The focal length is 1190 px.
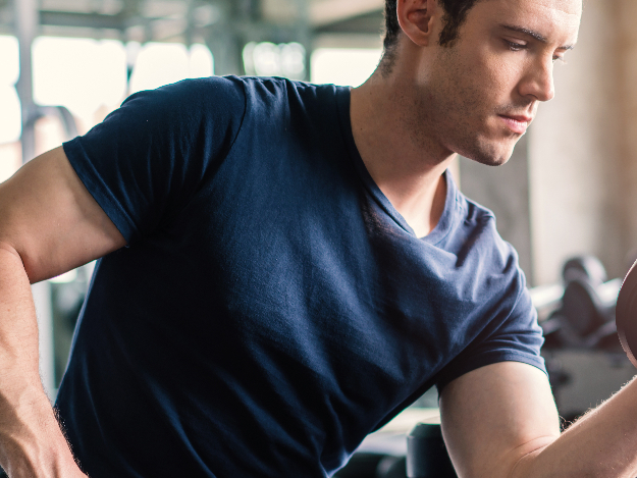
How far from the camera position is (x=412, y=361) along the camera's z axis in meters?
1.42

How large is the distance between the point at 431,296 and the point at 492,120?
0.73 feet

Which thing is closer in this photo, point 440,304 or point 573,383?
point 440,304

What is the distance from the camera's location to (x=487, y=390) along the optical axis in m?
1.43

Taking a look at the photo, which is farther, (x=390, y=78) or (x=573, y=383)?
(x=573, y=383)

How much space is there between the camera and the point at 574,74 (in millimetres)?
3651

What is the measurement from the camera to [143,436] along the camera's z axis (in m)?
1.33

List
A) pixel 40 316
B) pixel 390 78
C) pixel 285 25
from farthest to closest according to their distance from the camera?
pixel 285 25, pixel 40 316, pixel 390 78

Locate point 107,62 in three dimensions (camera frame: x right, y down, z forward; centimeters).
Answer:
(-92, -78, 537)

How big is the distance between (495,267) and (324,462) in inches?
12.8

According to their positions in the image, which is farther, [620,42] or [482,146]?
[620,42]

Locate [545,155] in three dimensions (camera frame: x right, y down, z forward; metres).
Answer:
(0.70, -0.26, 3.63)

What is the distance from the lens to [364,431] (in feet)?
4.82

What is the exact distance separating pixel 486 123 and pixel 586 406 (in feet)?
7.98

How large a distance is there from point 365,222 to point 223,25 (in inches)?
153

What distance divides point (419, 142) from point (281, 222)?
20 cm

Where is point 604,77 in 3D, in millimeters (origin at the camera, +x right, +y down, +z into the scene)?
(905, -510, 3704)

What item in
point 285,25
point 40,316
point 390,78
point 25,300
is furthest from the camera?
point 285,25

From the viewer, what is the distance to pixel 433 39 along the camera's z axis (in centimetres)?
140

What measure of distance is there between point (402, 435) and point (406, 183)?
194 cm

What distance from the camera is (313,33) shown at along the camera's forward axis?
485cm

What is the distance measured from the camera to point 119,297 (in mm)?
1365

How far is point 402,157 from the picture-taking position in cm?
144
